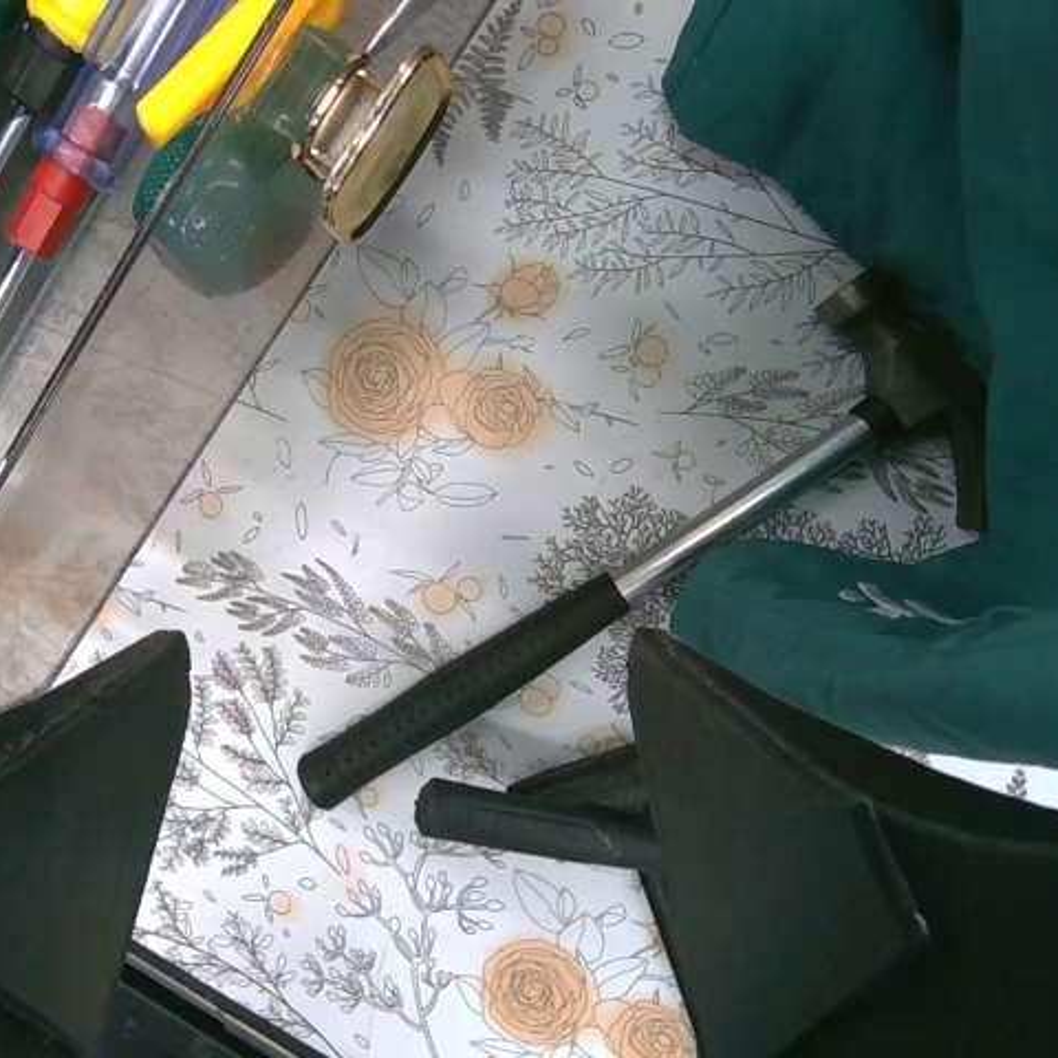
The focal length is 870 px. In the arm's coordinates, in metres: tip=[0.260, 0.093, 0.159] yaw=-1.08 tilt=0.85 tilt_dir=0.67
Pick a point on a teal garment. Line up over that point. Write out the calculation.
Teal garment: at (935, 137)
Going straight down, the gripper lands at: (501, 580)
Error right in the picture ≈ 0.112 m
Error up in the picture ≈ 0.114 m
Picture right, in the arm's axes = (cos(yaw), sin(yaw)) = (cos(-1.08), sin(-1.08)) = (0.471, -0.882)
Picture up, in the arm's axes = (-sin(yaw), cos(yaw)) = (0.882, 0.471)
Move = error right · picture right + error up · picture up = 0.112 · (0.471, -0.882) + 0.114 · (0.882, 0.471) = (0.153, -0.045) m
Target = tip + move = (0.260, 0.093) + (0.153, -0.045) = (0.413, 0.048) m
Length of the move = √(0.153² + (-0.045)²) = 0.159 m
Lined up to begin with (within 0.02 m)? 0.159 ≥ 0.02, so no
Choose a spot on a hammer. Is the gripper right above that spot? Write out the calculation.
Hammer: at (922, 384)
Going straight down, the gripper lands at: (501, 580)
Error right in the picture ≈ 0.123 m
Error up in the picture ≈ 0.060 m
Picture right, in the arm's axes = (cos(yaw), sin(yaw)) = (cos(-1.08), sin(-1.08)) = (0.471, -0.882)
Picture up, in the arm's axes = (-sin(yaw), cos(yaw)) = (0.882, 0.471)
Move = error right · picture right + error up · picture up = 0.123 · (0.471, -0.882) + 0.060 · (0.882, 0.471) = (0.111, -0.080) m
Target = tip + move = (0.260, 0.093) + (0.111, -0.080) = (0.371, 0.013) m
Length of the move = √(0.111² + (-0.080)²) = 0.137 m
Lined up (within 0.02 m)? 0.137 ≥ 0.02, so no
